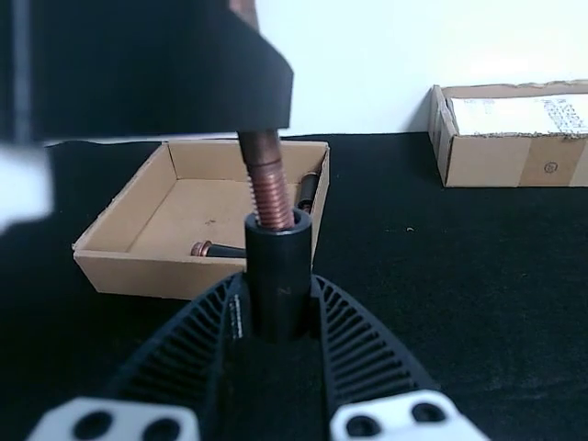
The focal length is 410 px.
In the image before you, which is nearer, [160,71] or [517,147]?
[160,71]

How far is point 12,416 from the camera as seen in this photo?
0.772ft

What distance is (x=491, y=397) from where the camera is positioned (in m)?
0.223

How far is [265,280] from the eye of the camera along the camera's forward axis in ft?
0.385

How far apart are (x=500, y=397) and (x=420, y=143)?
0.931 ft

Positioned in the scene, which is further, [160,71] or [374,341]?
[374,341]

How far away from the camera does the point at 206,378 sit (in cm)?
8.7

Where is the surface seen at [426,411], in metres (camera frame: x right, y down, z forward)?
(0.023, 0.036, 0.079)

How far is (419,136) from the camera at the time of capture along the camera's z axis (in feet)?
1.493

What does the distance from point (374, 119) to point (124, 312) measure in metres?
0.317

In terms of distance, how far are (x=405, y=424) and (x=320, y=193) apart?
279mm

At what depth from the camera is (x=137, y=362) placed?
0.287ft

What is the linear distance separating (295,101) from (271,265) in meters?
0.364

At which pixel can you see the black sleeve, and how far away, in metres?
[276,266], 0.114 metres

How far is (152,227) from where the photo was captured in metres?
0.357

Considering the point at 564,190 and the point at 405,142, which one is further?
the point at 405,142

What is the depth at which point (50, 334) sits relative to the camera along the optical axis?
11.02 inches

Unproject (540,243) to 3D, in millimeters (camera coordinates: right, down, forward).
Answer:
(178, 17, 314)
